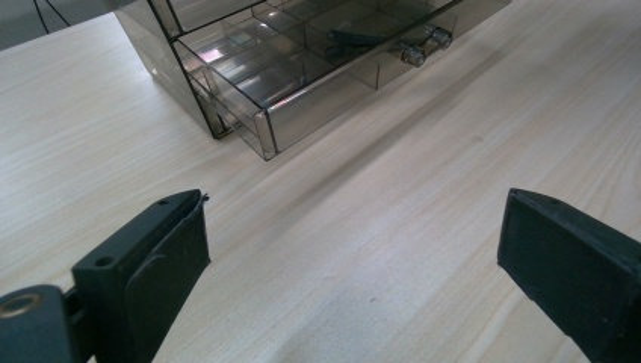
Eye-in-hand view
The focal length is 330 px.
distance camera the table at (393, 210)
17.6 cm.
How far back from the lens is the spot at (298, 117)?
15.9 cm.
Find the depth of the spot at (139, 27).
20.8 cm.
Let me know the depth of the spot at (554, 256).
6.8 cm.
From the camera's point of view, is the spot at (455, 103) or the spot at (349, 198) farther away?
The spot at (455, 103).
